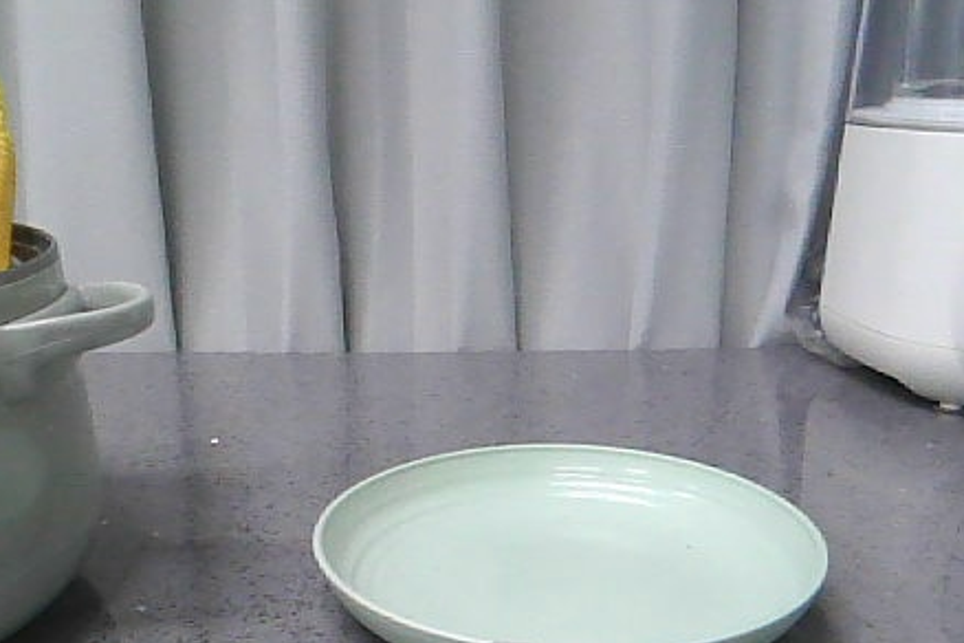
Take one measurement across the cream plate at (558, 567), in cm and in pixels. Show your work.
Physical span ≈ 18.7 cm
Endpoints: (322, 567), (826, 567)
Span in the image = 826 - 322 = 504 px
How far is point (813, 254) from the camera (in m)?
0.802
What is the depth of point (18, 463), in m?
0.364
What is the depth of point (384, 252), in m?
0.816
